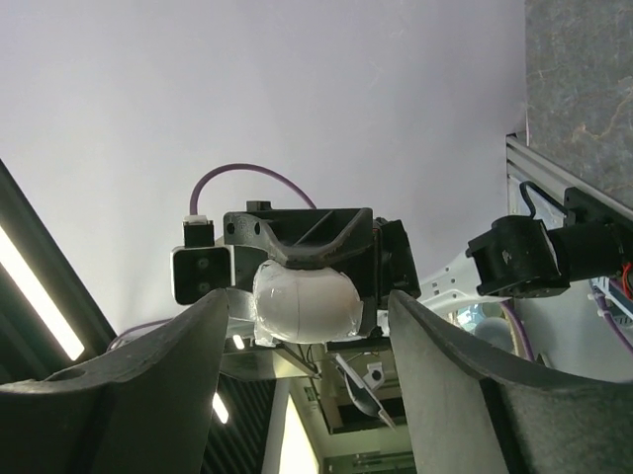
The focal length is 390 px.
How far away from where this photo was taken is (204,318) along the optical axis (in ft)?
0.360

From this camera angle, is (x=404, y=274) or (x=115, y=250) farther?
(x=115, y=250)

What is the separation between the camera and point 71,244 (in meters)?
0.798

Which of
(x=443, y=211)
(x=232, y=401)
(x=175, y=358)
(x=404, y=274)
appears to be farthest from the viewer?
(x=232, y=401)

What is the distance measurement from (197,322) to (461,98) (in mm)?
664

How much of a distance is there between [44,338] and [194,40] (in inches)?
69.40

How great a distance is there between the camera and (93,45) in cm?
61.8

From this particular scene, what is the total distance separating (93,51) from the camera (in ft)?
2.042

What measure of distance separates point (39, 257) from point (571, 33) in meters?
2.286

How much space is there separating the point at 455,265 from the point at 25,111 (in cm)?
75.2

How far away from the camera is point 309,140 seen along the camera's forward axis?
0.689 metres

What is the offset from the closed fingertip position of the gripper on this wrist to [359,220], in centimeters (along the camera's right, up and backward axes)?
(2.5, 3.0, -5.4)

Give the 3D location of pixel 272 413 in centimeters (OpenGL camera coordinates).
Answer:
(-50.6, -209.9, -459.8)

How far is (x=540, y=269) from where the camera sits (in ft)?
1.289

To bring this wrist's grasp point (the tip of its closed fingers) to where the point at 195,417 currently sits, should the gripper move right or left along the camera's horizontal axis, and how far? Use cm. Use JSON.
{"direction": "left", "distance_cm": 2.9}

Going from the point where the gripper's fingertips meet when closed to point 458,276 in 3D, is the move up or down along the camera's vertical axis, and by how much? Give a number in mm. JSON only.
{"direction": "down", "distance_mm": 26}

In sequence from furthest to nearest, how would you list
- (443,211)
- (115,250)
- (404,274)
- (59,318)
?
(59,318) → (115,250) → (443,211) → (404,274)

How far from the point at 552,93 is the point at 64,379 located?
59.5cm

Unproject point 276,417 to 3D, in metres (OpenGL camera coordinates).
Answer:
(-0.454, -2.124, -4.550)

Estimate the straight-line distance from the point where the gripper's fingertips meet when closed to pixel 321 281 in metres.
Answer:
0.011

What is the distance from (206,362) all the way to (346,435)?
18.262 ft

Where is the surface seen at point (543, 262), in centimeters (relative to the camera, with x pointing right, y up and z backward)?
(23.6, -2.5, -39.5)

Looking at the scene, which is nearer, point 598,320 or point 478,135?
point 598,320

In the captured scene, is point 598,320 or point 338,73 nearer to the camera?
point 598,320

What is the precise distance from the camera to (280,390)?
4.829m

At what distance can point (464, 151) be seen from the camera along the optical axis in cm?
69.2

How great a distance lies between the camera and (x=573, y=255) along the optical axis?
0.405 meters
